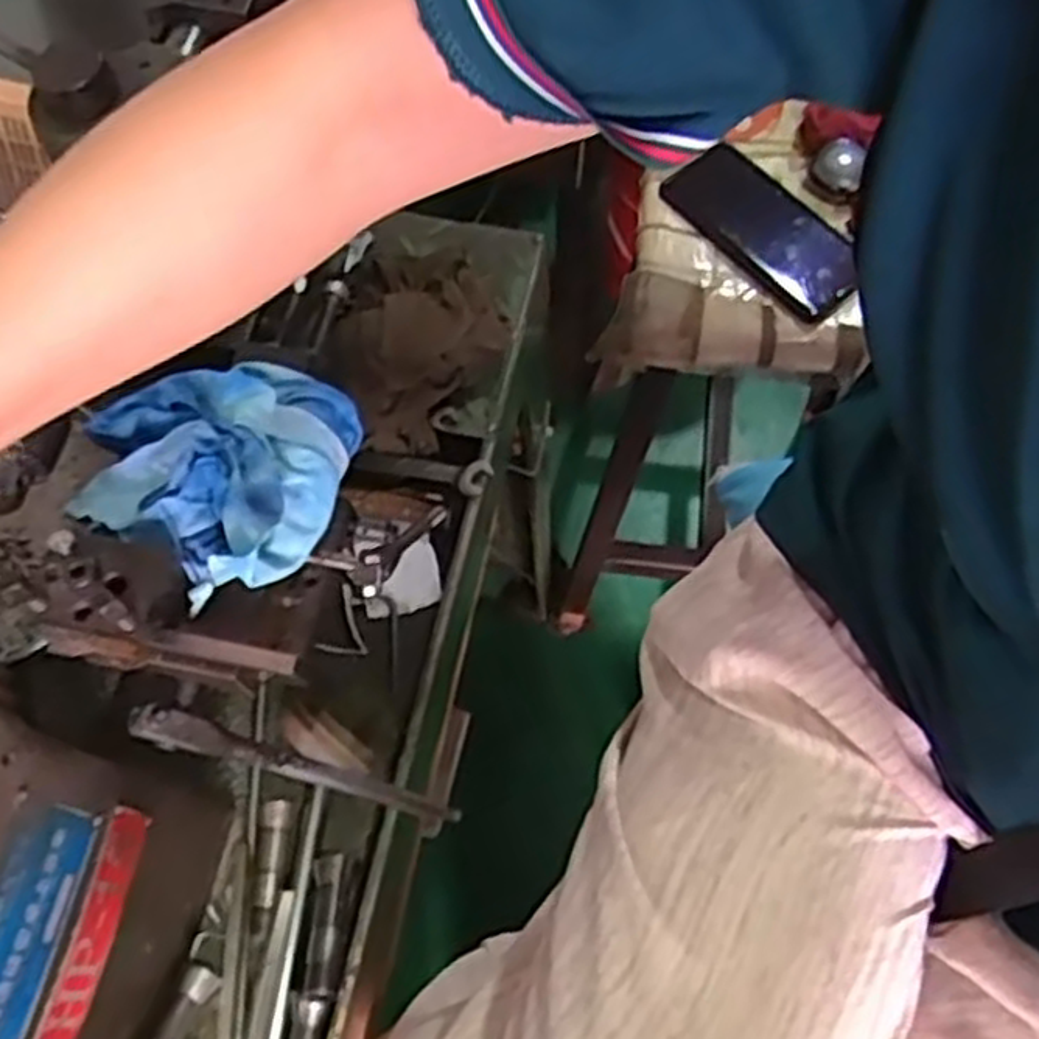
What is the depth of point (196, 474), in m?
0.422
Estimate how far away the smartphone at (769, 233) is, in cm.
75.4
